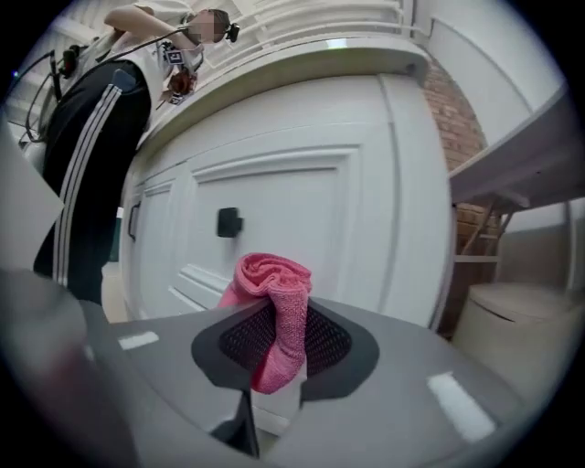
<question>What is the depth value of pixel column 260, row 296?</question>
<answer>9.9 cm</answer>
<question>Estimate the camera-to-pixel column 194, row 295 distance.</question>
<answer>16.4 cm</answer>
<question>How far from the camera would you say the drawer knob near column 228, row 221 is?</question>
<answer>13.1 cm</answer>
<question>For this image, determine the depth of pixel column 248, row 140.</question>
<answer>14.7 cm</answer>
